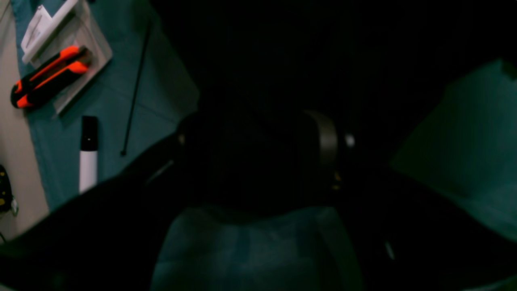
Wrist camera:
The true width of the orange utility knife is 0.035 m.
